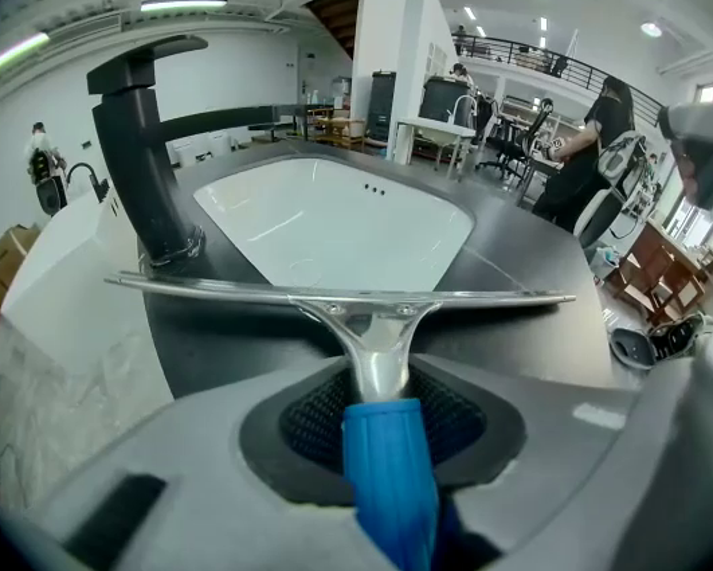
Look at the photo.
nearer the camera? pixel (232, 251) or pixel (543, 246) pixel (232, 251)
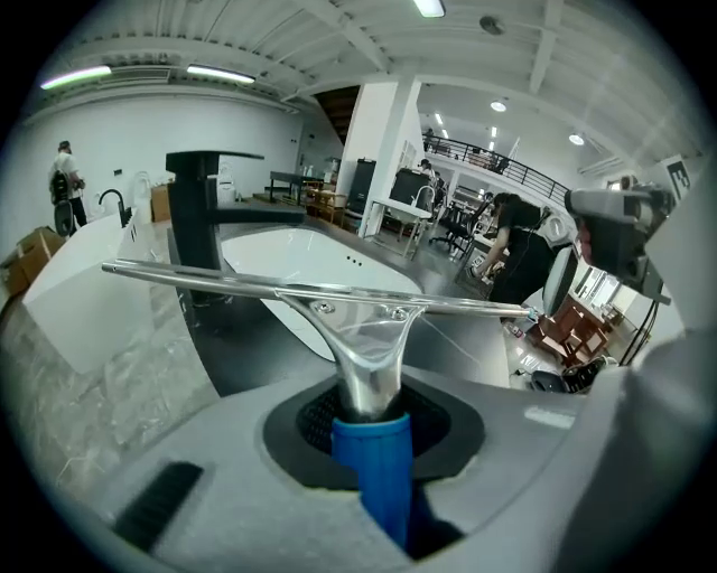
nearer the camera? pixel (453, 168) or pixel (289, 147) pixel (289, 147)
